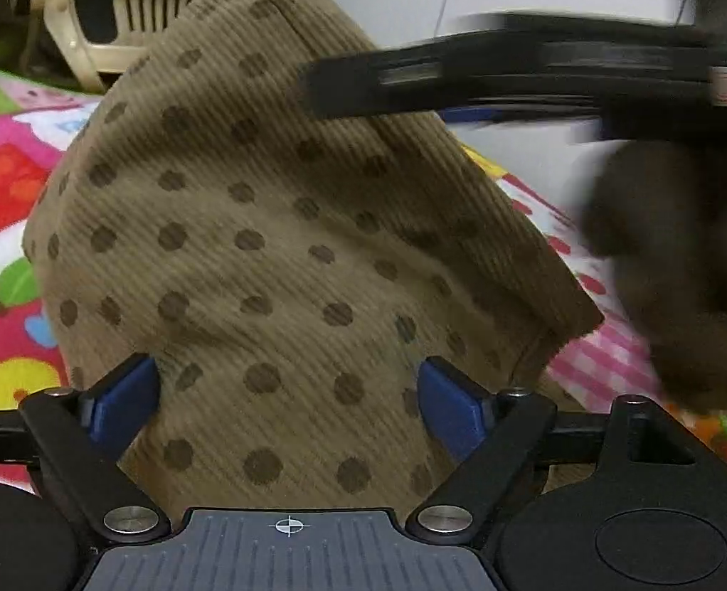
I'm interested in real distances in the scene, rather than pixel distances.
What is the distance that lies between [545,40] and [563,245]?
0.352 metres

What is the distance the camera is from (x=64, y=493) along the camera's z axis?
66 millimetres

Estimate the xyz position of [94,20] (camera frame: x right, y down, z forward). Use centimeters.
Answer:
(-46.2, -47.6, 75.9)

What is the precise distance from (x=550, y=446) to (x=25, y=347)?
21.1 centimetres

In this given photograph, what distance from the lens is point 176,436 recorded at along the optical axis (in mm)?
131

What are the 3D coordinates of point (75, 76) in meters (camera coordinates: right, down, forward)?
(-0.477, -0.361, 0.747)

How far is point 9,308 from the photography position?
21.3cm

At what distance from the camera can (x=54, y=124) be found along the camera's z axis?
0.350 meters

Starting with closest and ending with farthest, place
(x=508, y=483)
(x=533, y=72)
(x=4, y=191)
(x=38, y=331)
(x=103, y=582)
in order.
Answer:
(x=103, y=582)
(x=508, y=483)
(x=533, y=72)
(x=38, y=331)
(x=4, y=191)

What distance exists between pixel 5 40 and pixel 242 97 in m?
1.337

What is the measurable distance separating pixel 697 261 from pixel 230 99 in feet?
0.501

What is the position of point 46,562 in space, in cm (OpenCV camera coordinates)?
(-3.5, 3.3, 4.9)

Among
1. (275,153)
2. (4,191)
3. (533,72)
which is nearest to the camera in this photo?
(533,72)

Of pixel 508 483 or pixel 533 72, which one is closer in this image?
pixel 508 483

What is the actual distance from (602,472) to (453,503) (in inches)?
0.97

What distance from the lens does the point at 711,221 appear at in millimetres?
128

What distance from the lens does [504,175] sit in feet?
1.814

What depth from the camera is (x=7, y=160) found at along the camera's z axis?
0.296 m

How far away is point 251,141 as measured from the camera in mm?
164

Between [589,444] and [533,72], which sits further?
[533,72]

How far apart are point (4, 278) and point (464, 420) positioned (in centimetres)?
22.9

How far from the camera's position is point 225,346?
0.455 ft

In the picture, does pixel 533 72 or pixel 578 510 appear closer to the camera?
pixel 578 510
